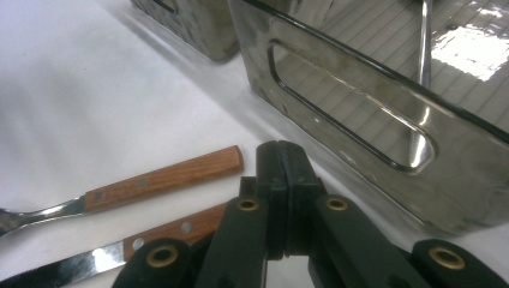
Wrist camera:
Operator: What would a ruler say the knife handle @ <221, 163> is, lengthwise?
Robot: 9.5 cm.
Operator: How broad is the knife handle @ <221, 163>?
Robot: 1.4 cm.
Operator: What's the camera depth reading for the knife handle @ <221, 163>?
Robot: 15.2 cm.
